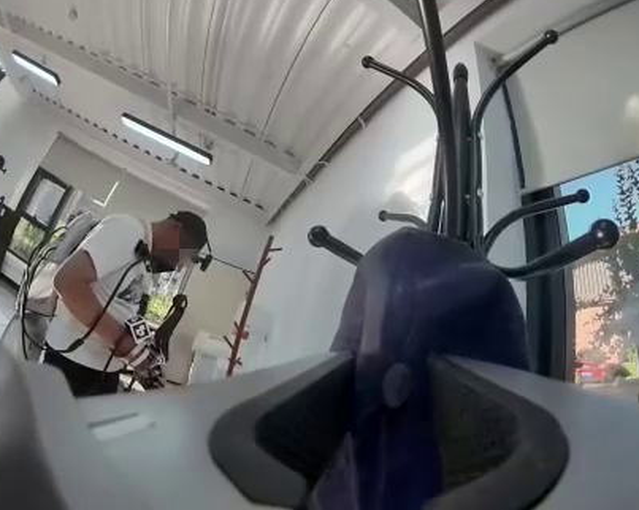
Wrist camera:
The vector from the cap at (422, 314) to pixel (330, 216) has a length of 136.1 centimetres.
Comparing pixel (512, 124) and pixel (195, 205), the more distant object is pixel (195, 205).
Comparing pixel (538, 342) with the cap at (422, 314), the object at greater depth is pixel (538, 342).
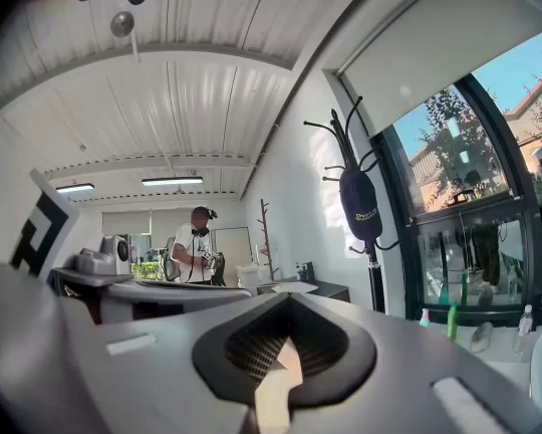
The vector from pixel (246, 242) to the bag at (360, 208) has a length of 367.4 centimetres.
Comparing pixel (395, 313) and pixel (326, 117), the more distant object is pixel (326, 117).
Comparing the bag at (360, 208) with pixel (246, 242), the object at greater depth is pixel (246, 242).
